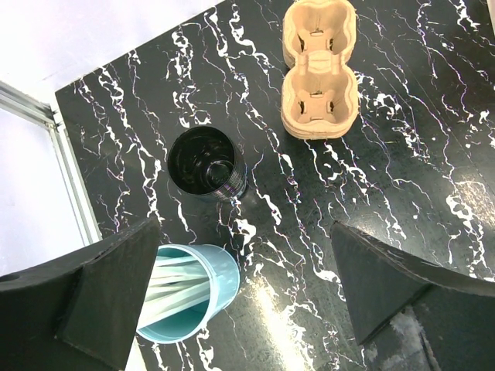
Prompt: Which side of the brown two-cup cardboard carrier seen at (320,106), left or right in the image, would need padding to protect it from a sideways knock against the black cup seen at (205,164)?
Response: left

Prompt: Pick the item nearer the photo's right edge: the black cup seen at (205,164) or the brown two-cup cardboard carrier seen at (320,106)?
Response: the brown two-cup cardboard carrier

